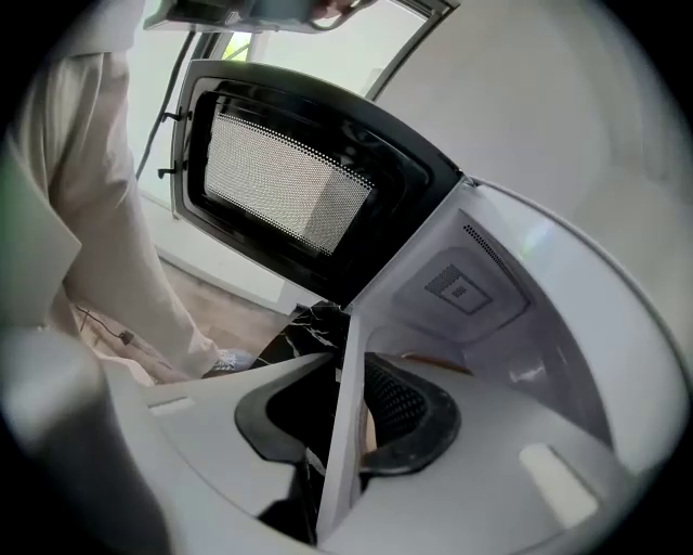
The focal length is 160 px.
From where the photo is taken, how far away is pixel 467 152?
0.35 metres

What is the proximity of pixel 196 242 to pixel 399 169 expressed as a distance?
1.12 meters

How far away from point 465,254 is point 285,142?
0.24 m

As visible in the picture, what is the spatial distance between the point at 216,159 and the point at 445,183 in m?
0.26

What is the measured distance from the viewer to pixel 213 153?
5.41 inches

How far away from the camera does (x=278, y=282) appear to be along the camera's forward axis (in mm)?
813

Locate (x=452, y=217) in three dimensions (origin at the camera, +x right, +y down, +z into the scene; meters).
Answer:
(0.103, -0.059, 0.141)

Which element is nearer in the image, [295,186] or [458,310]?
[295,186]

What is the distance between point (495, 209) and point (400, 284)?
0.444 ft

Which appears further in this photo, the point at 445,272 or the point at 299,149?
the point at 445,272

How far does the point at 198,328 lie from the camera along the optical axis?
62.6cm

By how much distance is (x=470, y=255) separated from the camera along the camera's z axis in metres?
0.18

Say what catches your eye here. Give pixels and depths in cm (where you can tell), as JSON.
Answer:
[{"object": "food container", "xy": [437, 362]}, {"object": "sticker", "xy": [458, 287], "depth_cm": 23.7}, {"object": "microwave door", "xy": [285, 183], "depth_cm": 16.5}]

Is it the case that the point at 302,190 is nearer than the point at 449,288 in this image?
Yes

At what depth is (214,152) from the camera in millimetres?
137

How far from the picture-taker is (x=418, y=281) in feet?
0.76

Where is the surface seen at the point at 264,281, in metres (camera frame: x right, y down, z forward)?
(-0.444, 0.024, 0.822)

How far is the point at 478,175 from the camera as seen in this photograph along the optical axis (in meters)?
0.39
